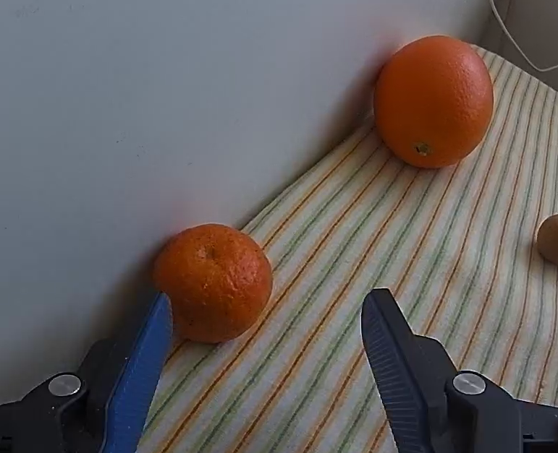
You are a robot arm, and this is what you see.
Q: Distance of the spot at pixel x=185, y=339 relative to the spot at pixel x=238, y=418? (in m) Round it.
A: Approx. 0.03 metres.
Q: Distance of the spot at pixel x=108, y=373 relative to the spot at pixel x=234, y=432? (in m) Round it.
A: Approx. 0.06 metres.
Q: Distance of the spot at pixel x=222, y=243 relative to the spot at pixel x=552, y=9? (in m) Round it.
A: Approx. 0.50 metres.
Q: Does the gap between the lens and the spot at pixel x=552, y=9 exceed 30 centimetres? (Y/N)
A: Y.
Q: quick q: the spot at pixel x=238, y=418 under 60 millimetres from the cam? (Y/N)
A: N.
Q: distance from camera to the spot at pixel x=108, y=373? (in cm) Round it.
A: Approx. 8 centimetres.
